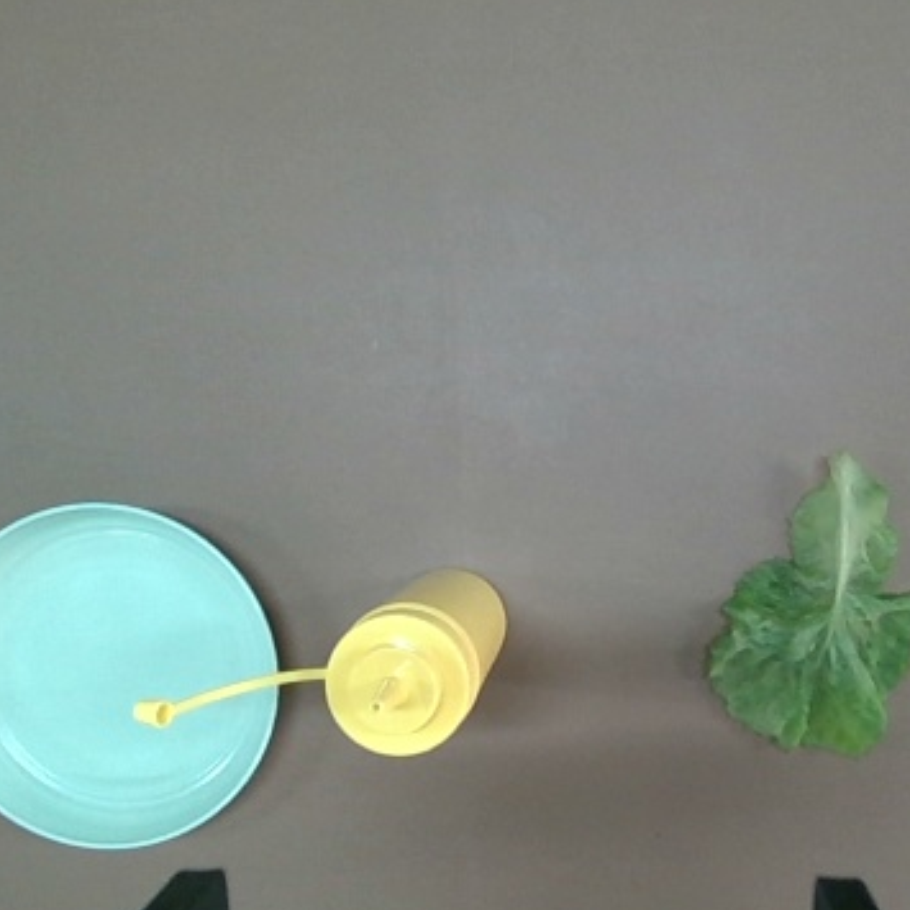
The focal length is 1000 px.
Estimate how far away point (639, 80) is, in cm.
55.6
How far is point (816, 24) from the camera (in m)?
0.554
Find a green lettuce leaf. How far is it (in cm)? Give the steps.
Position in the image: (808, 654)
Edge pixels: (765, 734), (889, 527)
Span in pixels = √((889 - 765)² + (734 - 527)²) = 241 px
Physical span ≈ 13.9 cm
Depth = focal length × physical span / span in pixels = 1000 × 13.9 / 241 = 57.7 cm
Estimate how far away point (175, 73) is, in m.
0.554
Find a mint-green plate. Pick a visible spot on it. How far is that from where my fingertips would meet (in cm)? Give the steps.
Where the fingertips would meet: pixel (530, 903), depth ≈ 16.4 cm
Mint-green plate: pixel (91, 608), depth ≈ 56.9 cm
Ahead = object depth - fingertip depth = 56.9 - 16.4 = 40.5 cm
Right of the fingertips ≈ -28.1 cm
Down from the fingertips ≈ -2.2 cm
Straight-line distance = √(ahead² + right² + down²) = √(40.5² + (-28.1)² + (-2.2)²) = 49.3 cm
